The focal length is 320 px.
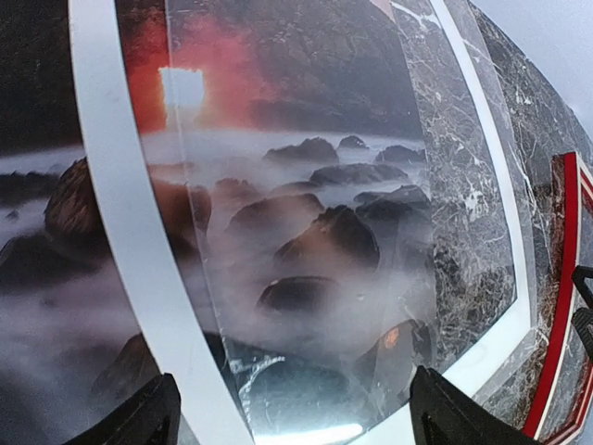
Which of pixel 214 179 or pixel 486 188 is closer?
pixel 214 179

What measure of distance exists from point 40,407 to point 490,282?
310mm

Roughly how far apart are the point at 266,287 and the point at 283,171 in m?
0.057

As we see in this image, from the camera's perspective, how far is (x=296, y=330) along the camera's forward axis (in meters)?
0.151

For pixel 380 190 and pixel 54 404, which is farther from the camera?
pixel 380 190

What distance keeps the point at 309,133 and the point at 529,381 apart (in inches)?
14.14

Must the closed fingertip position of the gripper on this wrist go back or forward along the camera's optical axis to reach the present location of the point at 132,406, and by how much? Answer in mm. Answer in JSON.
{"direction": "back", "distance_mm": 25}

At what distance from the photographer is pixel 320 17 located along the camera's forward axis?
0.168 m

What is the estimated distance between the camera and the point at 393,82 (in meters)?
0.187

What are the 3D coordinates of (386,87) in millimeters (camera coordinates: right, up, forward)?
(63, 87, 184)

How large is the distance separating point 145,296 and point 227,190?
0.060 metres

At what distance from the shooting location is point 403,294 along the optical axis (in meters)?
0.180

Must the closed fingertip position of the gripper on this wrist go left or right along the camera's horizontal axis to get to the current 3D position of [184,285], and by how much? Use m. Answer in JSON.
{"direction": "left", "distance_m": 0.048}

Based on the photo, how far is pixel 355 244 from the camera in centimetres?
16.7

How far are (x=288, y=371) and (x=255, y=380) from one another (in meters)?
0.018

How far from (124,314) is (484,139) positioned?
28.3cm

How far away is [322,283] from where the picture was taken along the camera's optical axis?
6.22 inches

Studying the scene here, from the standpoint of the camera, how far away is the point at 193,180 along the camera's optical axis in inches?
5.40

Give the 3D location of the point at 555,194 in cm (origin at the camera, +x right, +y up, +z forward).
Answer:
(32.3, 3.6, 29.0)

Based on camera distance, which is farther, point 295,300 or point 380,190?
point 380,190

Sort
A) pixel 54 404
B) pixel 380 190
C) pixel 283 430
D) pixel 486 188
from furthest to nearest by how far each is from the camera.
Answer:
pixel 486 188 → pixel 380 190 → pixel 283 430 → pixel 54 404

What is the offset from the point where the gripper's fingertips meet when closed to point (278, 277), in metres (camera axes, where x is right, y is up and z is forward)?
(-0.007, 0.029, 0.057)

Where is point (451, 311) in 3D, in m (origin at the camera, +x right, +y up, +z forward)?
(0.116, -0.062, 0.201)

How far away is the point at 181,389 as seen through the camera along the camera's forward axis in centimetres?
12.8

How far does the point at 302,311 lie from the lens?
0.153 metres

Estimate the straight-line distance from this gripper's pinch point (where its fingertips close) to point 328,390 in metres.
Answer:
0.076

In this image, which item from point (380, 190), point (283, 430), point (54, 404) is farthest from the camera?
point (380, 190)
